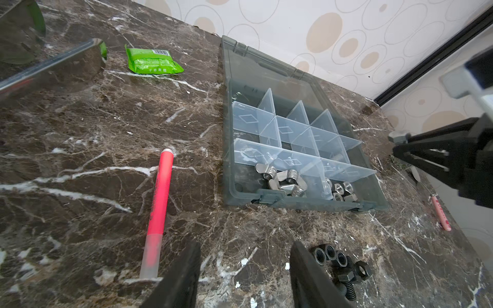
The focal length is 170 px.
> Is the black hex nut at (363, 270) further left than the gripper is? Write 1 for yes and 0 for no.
0
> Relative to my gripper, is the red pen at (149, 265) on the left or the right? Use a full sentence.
With respect to the fingers, the red pen at (149, 265) is located on the left.
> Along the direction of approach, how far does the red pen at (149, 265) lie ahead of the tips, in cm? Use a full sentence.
Looking down the gripper's axis, the fingertips are behind the red pen at (149, 265) by 4.4 cm.
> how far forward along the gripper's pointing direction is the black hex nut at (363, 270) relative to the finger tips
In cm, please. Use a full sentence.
Along where the gripper points, the separation between its tips and the black hex nut at (363, 270) is 9.4 cm.
